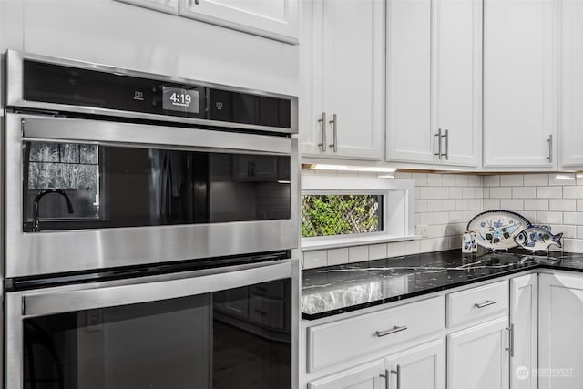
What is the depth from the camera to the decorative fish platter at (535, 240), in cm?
308.8
